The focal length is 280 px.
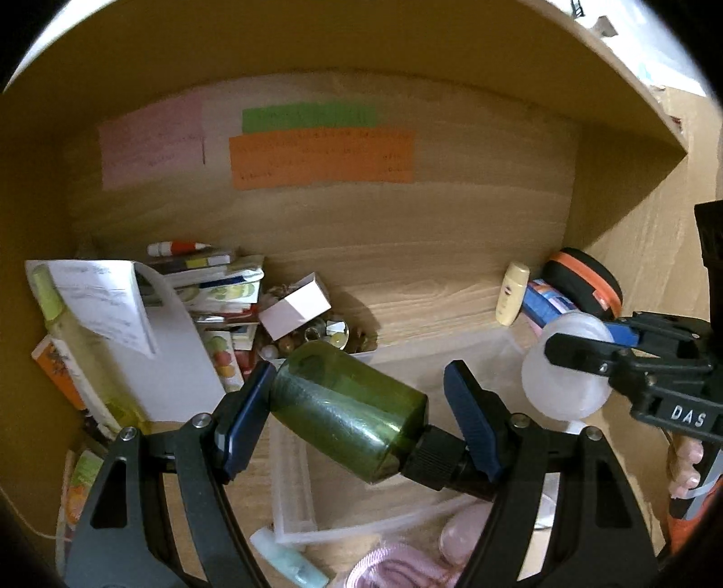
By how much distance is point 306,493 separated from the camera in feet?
0.63

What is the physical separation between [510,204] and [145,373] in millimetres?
508

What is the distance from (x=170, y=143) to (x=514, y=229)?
0.48 meters

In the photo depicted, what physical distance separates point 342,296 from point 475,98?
1.042ft

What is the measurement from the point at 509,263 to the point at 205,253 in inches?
17.07

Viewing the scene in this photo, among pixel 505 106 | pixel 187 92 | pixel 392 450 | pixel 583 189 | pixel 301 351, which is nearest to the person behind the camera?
pixel 392 450

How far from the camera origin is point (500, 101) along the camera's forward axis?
0.27m

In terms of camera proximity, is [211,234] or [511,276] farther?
[511,276]

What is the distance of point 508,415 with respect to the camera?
7.4 cm

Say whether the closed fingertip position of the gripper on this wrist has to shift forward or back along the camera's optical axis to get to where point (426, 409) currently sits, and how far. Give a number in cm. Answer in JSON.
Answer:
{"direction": "back", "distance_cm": 4.2}

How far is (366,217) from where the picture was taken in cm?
32.2

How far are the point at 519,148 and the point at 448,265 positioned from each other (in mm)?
208

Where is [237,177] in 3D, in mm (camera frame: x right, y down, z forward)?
(-134, -125, 262)

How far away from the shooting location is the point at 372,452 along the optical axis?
76mm

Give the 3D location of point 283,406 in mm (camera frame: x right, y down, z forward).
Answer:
(-29, 42, 94)

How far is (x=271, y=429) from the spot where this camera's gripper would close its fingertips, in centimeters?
10.6

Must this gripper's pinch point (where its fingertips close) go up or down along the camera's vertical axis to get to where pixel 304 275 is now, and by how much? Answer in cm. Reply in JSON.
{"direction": "up", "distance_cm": 5.6}

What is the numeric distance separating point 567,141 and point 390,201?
13.24 inches

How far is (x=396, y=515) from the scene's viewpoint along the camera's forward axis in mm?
180

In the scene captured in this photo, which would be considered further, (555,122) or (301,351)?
(555,122)

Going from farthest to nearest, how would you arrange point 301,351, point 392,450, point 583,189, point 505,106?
point 583,189
point 505,106
point 301,351
point 392,450

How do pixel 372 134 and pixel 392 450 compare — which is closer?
pixel 392 450

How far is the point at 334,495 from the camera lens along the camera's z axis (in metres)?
0.20

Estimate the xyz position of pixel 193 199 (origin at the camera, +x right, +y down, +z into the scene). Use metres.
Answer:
(-0.188, -0.104, 0.259)

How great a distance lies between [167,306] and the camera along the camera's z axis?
0.576 feet

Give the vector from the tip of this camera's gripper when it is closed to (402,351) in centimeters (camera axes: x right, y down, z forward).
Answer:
(5.6, 4.4, 23.2)

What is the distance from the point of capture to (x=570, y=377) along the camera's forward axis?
0.12m
